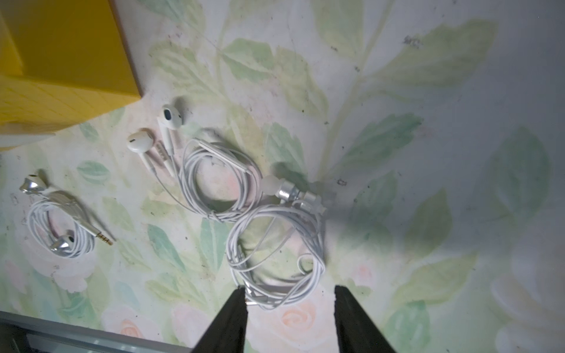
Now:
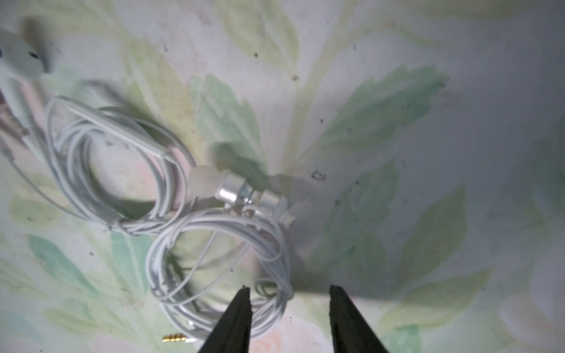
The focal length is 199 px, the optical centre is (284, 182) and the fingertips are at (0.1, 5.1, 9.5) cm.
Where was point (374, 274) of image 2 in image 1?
[385, 255]
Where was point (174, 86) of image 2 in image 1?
[254, 129]
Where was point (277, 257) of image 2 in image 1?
[314, 238]
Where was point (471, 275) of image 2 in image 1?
[462, 258]
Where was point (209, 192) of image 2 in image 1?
[273, 192]
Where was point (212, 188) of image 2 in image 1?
[275, 189]
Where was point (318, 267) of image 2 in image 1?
[343, 248]
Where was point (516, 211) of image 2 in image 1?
[487, 207]
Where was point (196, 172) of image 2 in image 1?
[265, 179]
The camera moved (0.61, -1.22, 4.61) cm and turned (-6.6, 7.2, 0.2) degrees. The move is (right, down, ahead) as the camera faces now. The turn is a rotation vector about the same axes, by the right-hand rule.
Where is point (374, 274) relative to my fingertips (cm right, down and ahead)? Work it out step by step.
Same point in image 1: (385, 255)
Lens distortion: small
Without the rotation = (385, 255) rotated by (6.6, -7.2, -0.2) degrees = (353, 227)
Disparity in y = 227 - 274 = -47 px
Pixels from centre = 227 - 182 = 45 px
Depth = (focal length * move down - pixels from centre * move ahead) / disparity = (199 * (-1.22) - 45 * 4.61) / (-47) = (-242.78 - 207.45) / (-47) = -450.23 / (-47) = 9.6 cm
Right of the camera ≈ 4.3 cm
Down from the camera ≈ 4.1 cm
From the fingertips = (right, down, depth) - fingertips = (4.3, 4.1, 9.6) - (0.1, 5.1, 9.5) = (4.2, -1.0, 0.1) cm
Between the fingers? maybe
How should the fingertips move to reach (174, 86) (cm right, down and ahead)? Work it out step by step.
Same point in image 1: (254, 129)
Lens distortion: small
Without the rotation = (254, 129) rotated by (6.6, -7.2, -0.2) degrees = (226, 102)
Disparity in x = 226 - 174 = 52 px
Pixels from centre = 226 - 284 = -58 px
Depth = (focal length * move right - pixels from centre * move ahead) / disparity = (199 * 0.61 - (-58) * 4.61) / 52 = (121.39 - (-267.38)) / 52 = 388.77 / 52 = 7.5 cm
Right of the camera ≈ -4.1 cm
Down from the camera ≈ -3.4 cm
From the fingertips = (right, down, depth) - fingertips = (-4.1, -3.4, 7.5) - (0.1, 5.1, 9.5) = (-4.2, -8.5, -2.0) cm
Between the fingers? no
